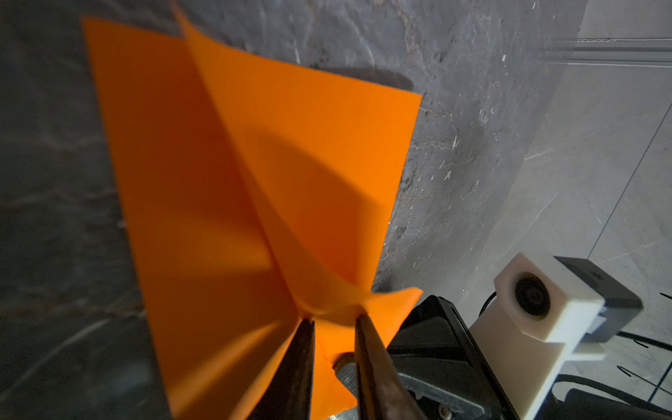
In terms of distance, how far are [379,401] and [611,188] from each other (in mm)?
728

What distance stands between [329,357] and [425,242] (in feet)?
0.378

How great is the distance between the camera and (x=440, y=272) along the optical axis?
287mm

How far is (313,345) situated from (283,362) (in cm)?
1.4

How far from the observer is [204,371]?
0.230 feet

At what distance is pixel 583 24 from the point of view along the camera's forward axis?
1.540 ft

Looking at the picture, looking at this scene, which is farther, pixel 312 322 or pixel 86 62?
pixel 312 322

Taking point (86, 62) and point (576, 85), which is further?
point (576, 85)

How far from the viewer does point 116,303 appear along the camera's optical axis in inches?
1.89

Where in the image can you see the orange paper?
(255, 163)

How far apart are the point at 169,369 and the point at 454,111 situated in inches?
6.53

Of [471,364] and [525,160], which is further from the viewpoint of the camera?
[525,160]

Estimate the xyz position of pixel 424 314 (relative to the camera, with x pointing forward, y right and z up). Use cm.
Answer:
(17.6, 6.7, -8.1)

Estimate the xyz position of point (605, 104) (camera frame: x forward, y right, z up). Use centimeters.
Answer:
(50.9, 58.8, 19.1)

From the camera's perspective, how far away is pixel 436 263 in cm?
25.2

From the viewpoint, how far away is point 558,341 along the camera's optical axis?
0.359 feet

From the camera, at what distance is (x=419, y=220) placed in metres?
0.163

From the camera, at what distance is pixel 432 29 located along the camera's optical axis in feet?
0.308
